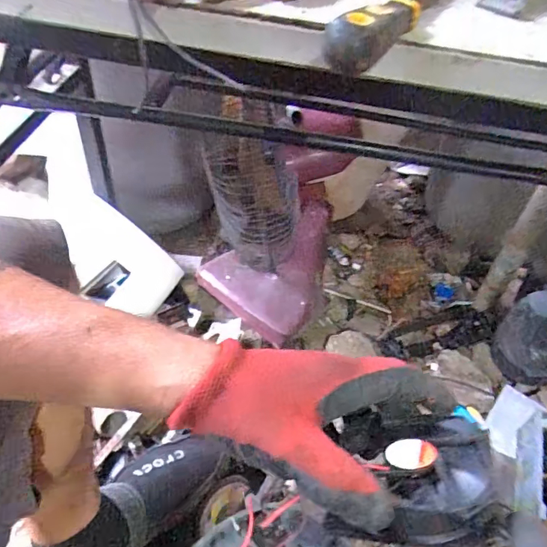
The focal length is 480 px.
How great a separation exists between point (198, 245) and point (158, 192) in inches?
8.05

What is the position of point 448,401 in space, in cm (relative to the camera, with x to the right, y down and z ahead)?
(11.2, 8.1, 29.8)

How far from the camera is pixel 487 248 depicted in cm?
115.5

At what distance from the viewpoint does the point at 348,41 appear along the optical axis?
0.855 feet

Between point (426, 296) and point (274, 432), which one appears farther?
point (426, 296)

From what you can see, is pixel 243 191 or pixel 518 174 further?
pixel 243 191

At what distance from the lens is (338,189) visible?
1.25m

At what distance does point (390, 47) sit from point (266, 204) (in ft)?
2.52

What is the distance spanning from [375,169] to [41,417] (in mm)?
976

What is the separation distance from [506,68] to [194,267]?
77.5cm

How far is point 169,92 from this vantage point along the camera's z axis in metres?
0.44

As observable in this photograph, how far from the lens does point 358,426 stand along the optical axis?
0.33 m

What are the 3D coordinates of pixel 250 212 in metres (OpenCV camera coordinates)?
(-0.054, -0.142, 1.125)

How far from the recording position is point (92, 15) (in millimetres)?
342

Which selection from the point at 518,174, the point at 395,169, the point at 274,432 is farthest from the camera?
the point at 395,169

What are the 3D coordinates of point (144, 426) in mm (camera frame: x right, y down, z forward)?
(-217, 259, 808)

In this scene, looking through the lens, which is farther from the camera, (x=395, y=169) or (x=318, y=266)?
(x=395, y=169)

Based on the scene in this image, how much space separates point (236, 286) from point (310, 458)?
0.78m

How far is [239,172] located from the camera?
3.316 ft

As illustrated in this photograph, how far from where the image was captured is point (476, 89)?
33.4 cm

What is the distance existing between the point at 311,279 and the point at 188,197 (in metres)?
0.37

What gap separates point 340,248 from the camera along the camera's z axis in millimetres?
1276

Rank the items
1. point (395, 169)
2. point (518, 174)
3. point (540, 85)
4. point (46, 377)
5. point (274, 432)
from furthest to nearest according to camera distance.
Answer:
point (395, 169) > point (518, 174) > point (540, 85) > point (46, 377) > point (274, 432)
